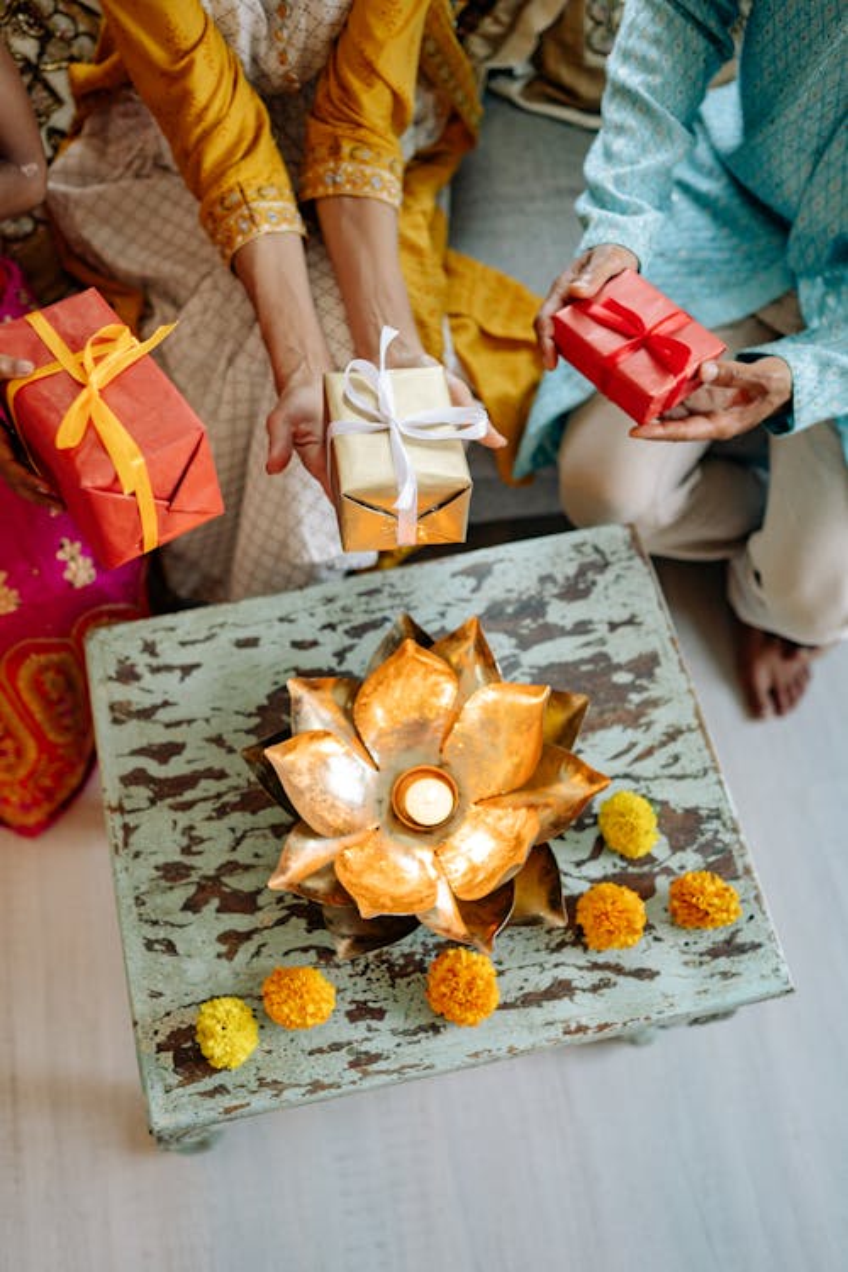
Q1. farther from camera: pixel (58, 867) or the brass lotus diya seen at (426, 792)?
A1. pixel (58, 867)

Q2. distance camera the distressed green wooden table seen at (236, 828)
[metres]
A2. around 1.258 metres

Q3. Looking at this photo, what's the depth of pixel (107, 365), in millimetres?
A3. around 1157 millimetres

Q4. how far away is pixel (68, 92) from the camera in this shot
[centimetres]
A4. around 141.7 centimetres

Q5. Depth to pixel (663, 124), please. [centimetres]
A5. around 131.9 centimetres

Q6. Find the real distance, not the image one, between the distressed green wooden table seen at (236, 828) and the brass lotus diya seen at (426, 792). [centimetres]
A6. around 17.0 centimetres

